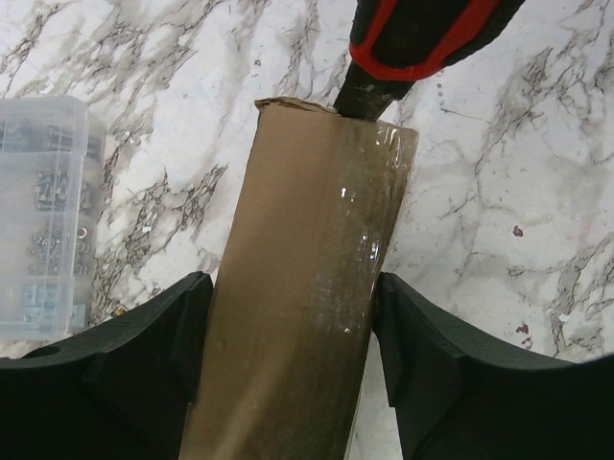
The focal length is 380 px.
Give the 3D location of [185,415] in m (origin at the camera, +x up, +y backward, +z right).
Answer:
(-0.055, -0.114, -0.038)

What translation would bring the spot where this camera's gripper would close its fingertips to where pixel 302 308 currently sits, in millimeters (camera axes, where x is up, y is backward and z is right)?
(-7, 18, 4)

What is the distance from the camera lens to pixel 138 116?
0.354m

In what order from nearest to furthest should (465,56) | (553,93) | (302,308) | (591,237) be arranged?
1. (465,56)
2. (302,308)
3. (591,237)
4. (553,93)

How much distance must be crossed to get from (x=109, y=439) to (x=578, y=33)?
0.440 metres

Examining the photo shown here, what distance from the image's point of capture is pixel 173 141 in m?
0.347

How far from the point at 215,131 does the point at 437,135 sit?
200 mm

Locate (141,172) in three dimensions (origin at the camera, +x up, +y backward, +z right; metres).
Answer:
(0.058, -0.345, -0.156)

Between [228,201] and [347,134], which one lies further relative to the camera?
[228,201]

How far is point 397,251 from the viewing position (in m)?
0.316

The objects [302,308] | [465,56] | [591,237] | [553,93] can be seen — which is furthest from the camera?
[553,93]

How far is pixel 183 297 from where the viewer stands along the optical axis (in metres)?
0.114

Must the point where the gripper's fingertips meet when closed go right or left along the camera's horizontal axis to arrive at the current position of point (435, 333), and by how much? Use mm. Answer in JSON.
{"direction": "right", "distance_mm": 35}

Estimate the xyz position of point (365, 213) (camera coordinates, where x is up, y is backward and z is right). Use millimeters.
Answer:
(8, -139, 20)

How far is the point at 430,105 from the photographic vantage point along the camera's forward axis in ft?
1.091

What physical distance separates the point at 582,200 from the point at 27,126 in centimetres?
47.1

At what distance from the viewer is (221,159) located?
34.0 cm

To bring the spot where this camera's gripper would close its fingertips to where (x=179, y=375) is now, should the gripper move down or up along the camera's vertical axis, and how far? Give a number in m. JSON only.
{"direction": "down", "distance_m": 0.021}

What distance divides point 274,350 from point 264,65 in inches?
11.78

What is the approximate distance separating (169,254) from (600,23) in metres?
0.434

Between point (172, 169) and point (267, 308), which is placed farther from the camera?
point (172, 169)

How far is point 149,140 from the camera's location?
1.145 ft

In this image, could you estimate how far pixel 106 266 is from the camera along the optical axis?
33.4cm

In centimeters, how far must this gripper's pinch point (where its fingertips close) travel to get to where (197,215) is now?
21.1

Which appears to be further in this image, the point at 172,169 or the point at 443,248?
the point at 172,169

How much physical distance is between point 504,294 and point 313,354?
0.774ft

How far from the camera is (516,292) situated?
0.304 meters
